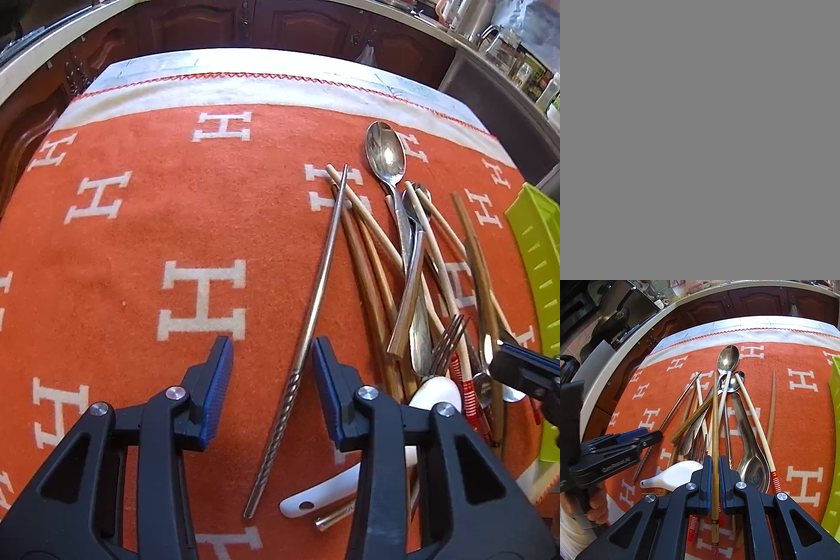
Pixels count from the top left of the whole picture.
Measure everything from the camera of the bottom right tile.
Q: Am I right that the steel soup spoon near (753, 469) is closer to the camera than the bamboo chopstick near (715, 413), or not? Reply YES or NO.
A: YES
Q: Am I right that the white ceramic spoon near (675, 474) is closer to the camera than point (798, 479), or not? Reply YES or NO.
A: NO
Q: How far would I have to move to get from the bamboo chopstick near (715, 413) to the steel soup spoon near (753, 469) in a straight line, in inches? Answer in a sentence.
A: The segment joining the bamboo chopstick near (715, 413) and the steel soup spoon near (753, 469) has a length of 2.9 in.
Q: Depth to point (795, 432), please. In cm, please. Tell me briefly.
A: Looking through the camera, point (795, 432) is about 11.7 cm away.
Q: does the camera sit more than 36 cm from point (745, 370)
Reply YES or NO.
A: NO
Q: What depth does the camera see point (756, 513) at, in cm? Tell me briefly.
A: The distance between the lens and point (756, 513) is 4.9 cm.
